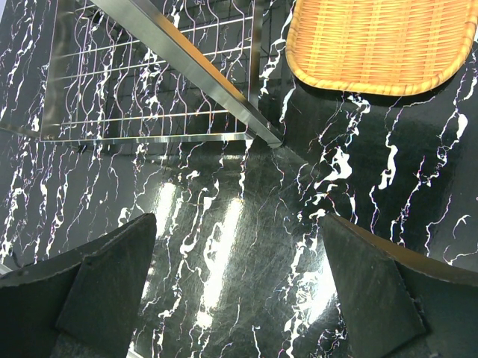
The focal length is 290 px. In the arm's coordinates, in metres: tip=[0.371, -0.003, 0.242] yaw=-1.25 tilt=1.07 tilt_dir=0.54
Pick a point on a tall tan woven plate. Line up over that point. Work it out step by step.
Tall tan woven plate: pixel (393, 48)
Spot straight below the gripper: (310, 224)
Error right in the image: about 0.107 m
Error up in the image: about 0.202 m
Image right, in the arm's axes = (cos(yaw), sin(yaw)) = (cos(-1.25), sin(-1.25)) = (0.315, -0.949)
Image up, in the arm's axes = (-sin(yaw), cos(yaw)) = (0.949, 0.315)
Move = error right * image right + error up * image up = 0.107 * (0.315, -0.949) + 0.202 * (0.949, 0.315) = (0.225, -0.038) m
Target = tip + move = (0.371, -0.003) + (0.225, -0.038) = (0.596, -0.041) m
Length of the move = sqrt(0.225^2 + (-0.038)^2) = 0.228 m
Lined up already (within 0.02 m)? 0.228 >= 0.02, so no
